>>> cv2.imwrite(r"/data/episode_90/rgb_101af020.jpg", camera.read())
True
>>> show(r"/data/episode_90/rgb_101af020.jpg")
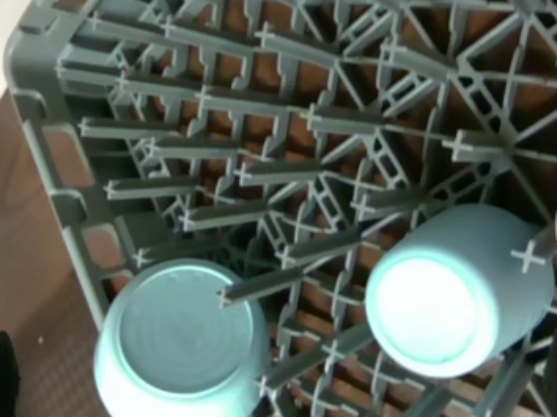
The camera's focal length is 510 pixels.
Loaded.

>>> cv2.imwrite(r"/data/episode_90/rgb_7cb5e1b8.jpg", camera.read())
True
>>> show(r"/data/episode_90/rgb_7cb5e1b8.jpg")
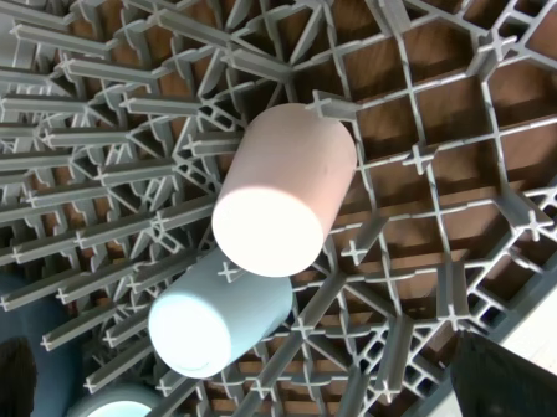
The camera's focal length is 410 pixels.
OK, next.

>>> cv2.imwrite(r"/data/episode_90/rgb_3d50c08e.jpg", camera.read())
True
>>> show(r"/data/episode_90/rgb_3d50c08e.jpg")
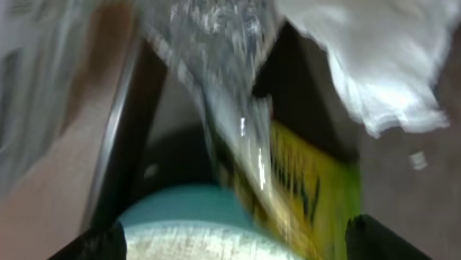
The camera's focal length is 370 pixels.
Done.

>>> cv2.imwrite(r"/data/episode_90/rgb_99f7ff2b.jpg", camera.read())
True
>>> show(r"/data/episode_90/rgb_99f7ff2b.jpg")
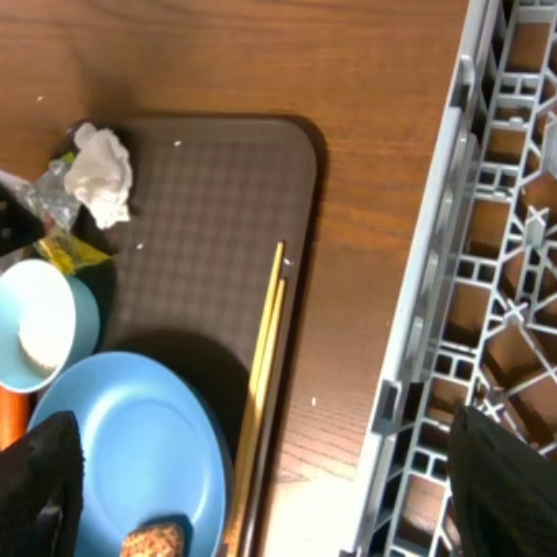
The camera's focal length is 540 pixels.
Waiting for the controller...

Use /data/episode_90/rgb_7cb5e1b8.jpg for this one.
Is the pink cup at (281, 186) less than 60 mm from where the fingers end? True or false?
false

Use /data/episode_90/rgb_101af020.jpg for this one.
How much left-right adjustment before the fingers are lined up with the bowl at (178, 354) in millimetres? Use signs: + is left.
65

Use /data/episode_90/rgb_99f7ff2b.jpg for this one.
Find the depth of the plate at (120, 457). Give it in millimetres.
467

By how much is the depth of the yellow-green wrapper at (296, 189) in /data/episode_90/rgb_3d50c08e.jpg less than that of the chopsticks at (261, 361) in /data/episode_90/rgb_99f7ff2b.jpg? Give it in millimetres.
299

